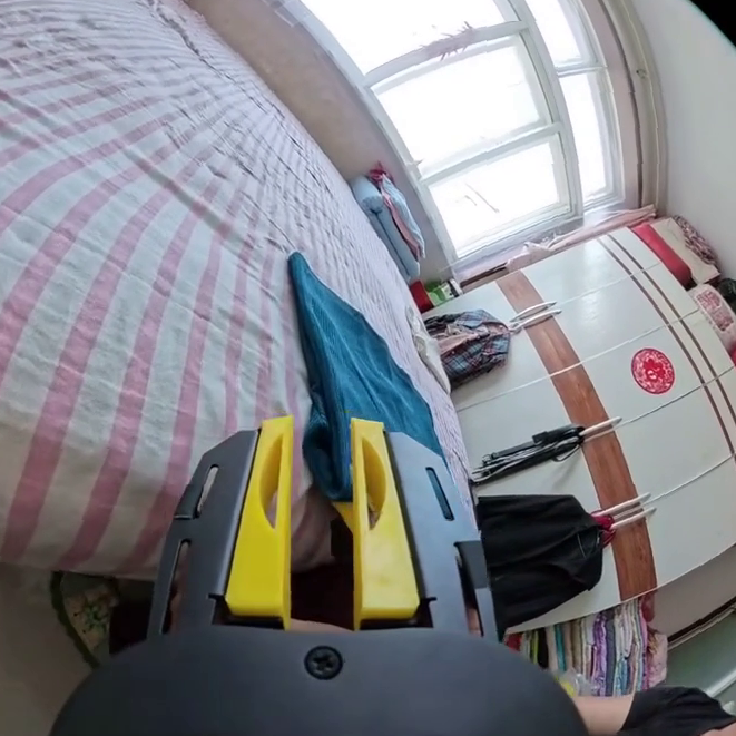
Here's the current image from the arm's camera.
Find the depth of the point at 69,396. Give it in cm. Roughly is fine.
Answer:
about 14 centimeters
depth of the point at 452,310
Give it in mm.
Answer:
about 3721 millimeters
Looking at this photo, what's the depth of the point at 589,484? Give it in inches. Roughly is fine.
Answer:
about 86 inches
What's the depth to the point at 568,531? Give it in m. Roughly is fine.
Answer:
about 1.95 meters
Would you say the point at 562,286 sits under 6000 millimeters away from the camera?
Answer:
yep
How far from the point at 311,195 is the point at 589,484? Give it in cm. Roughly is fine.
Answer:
about 280 centimeters
